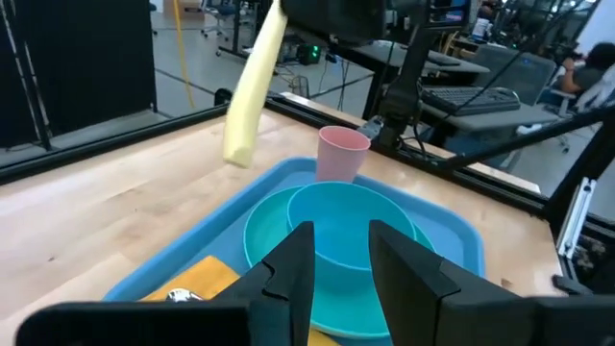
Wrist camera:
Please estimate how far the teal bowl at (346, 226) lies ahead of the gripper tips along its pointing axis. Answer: 28.2 cm
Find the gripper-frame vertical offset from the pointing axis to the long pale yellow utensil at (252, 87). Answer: up by 4.4 cm
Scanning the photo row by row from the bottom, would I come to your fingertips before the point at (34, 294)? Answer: no
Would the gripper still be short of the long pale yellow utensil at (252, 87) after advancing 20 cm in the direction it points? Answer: no
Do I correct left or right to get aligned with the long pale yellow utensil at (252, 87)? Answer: left
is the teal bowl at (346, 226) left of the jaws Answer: no
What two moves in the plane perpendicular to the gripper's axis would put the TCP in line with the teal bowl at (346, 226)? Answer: right by 3.8 cm, then down by 15.4 cm
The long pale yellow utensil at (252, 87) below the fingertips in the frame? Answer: no
